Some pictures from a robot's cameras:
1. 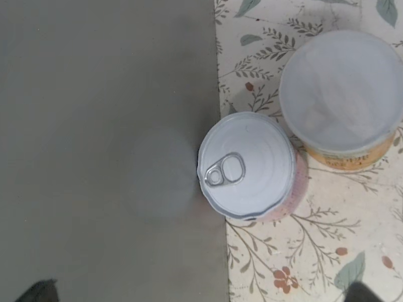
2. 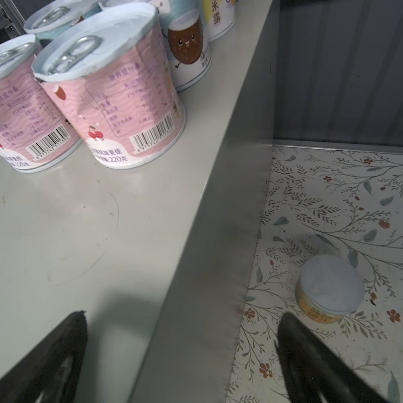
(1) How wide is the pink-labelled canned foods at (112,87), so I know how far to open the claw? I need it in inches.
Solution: 2.5 inches
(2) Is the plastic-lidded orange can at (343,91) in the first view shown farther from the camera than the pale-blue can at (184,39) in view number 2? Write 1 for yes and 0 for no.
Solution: 1
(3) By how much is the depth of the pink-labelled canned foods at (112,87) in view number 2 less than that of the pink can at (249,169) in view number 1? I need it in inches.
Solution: 5.3 inches
